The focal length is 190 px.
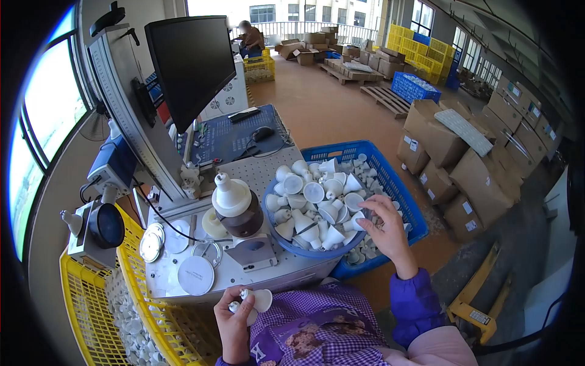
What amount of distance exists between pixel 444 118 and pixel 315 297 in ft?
5.59

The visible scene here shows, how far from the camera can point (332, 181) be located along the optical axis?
0.44 meters

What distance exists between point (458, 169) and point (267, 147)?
154.5 centimetres

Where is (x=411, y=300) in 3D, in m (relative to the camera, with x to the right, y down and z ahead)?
(0.231, 0.229, 0.272)

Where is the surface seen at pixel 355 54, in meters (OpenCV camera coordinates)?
(2.130, -4.871, 5.346)

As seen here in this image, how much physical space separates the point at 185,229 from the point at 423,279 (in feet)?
2.17

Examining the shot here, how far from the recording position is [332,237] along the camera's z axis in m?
0.39

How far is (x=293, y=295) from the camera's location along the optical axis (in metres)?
0.66

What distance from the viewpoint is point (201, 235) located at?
51.7 cm

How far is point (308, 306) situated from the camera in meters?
0.59

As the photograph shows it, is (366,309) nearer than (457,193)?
Yes

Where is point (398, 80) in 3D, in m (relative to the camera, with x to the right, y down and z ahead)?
(2.162, -2.282, 3.103)

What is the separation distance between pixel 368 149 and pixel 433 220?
3.957 ft

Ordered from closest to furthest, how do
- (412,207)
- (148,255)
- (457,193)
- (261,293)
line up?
(261,293)
(148,255)
(412,207)
(457,193)

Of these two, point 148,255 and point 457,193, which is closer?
point 148,255

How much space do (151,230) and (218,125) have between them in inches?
25.07

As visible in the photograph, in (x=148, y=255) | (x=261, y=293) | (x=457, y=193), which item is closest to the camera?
(x=261, y=293)

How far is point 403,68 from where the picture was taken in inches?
165.46

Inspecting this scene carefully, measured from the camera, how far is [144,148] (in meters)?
0.35

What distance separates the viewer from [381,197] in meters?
0.36

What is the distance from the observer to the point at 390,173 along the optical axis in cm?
88.7

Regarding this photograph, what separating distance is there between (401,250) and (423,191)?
5.896ft
